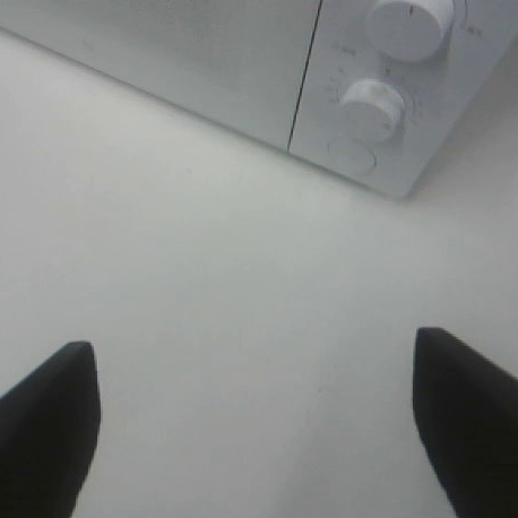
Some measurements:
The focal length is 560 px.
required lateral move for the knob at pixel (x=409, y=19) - right
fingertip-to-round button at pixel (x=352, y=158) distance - 30 cm
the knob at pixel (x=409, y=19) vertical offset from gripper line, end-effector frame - up 7 cm
